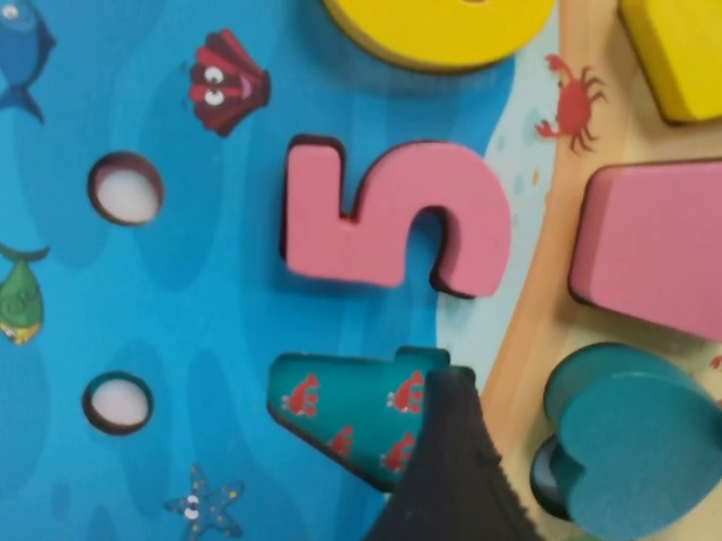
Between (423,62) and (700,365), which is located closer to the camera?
(423,62)

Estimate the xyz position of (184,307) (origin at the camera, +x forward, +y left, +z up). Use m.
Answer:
(0.118, 0.031, -0.005)

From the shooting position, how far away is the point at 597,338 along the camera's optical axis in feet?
0.415

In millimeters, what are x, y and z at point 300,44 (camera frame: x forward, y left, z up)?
(109, 10, 37)

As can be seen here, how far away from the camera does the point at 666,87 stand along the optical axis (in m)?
0.113

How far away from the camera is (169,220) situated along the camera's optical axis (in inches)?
4.50

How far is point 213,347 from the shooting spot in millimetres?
120

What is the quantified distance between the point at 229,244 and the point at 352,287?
0.022 meters

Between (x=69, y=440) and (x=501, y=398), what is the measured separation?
0.078 meters

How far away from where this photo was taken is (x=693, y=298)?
0.119m

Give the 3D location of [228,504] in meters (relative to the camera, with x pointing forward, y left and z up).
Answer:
(0.128, 0.025, -0.042)

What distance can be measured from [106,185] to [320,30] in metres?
0.043

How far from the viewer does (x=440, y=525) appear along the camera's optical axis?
6.6 centimetres

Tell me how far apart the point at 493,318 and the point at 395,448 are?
0.104ft

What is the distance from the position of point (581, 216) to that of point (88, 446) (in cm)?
9.6

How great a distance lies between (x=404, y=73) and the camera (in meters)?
0.112

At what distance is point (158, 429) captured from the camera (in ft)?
0.405

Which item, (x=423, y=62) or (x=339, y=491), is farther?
(x=339, y=491)

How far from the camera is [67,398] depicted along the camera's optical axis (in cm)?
12.1

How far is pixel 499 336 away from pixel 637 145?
41 millimetres
